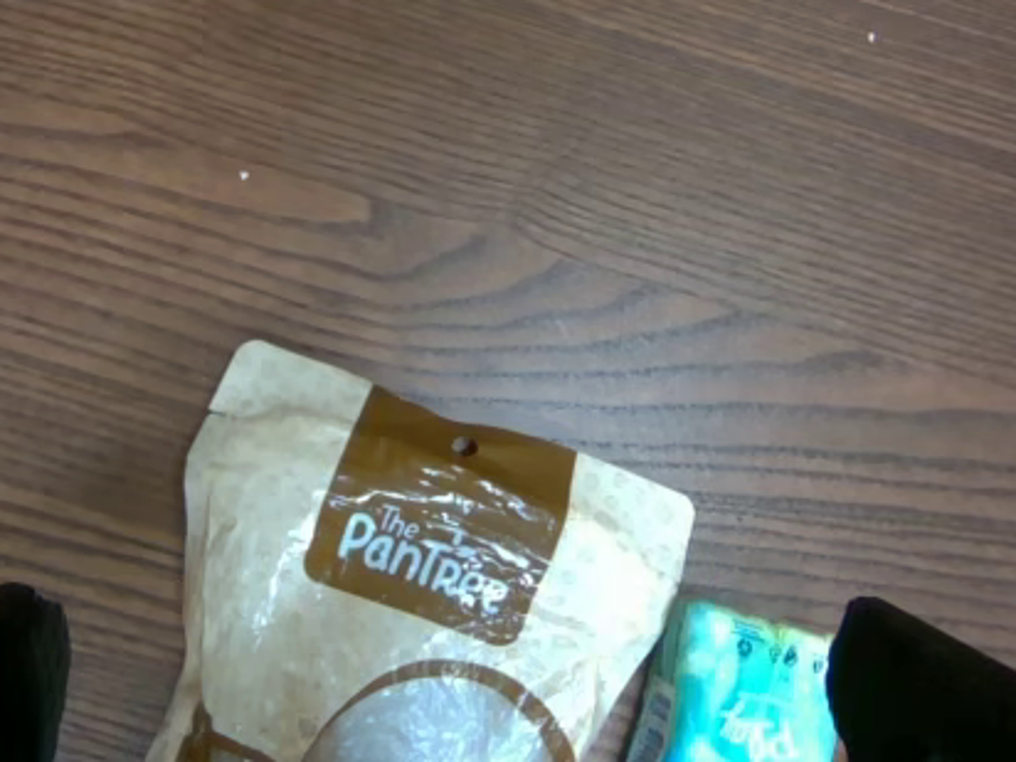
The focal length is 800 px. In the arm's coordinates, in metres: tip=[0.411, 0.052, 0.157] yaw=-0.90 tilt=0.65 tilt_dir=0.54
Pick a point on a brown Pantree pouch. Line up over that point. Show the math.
Brown Pantree pouch: pixel (435, 561)
Going straight down, the gripper lands at: (388, 554)
Offset right in the picture ≈ 0.014 m
Offset up in the picture ≈ -0.002 m
Picture right, in the arm's axes = (cos(yaw), sin(yaw)) = (cos(-0.90), sin(-0.90)) = (0.622, -0.783)
Picture up, in the arm's axes = (-sin(yaw), cos(yaw)) = (0.783, 0.622)
Move = offset right × picture right + offset up × picture up = 0.014 × (0.622, -0.783) + (-0.002) × (0.783, 0.622) = (0.007, -0.012) m
Target = tip + move = (0.411, 0.052) + (0.007, -0.012) = (0.418, 0.040) m
Length of the move = √(0.007² + (-0.012)²) = 0.014 m
Lined up to begin with (within 0.02 m)? 0.014 < 0.02, so yes
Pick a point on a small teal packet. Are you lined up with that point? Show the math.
Small teal packet: pixel (738, 733)
Going straight down, the gripper lands at: (388, 554)
Offset right in the picture ≈ 0.103 m
Offset up in the picture ≈ -0.051 m
Picture right, in the arm's axes = (cos(yaw), sin(yaw)) = (cos(-0.90), sin(-0.90)) = (0.622, -0.783)
Picture up, in the arm's axes = (-sin(yaw), cos(yaw)) = (0.783, 0.622)
Move = offset right × picture right + offset up × picture up = 0.103 × (0.622, -0.783) + (-0.051) × (0.783, 0.622) = (0.024, -0.112) m
Target = tip + move = (0.411, 0.052) + (0.024, -0.112) = (0.435, -0.060) m
Length of the move = √(0.024² + (-0.112)²) = 0.115 m
Lined up (within 0.02 m)? 0.115 ≥ 0.02, so no
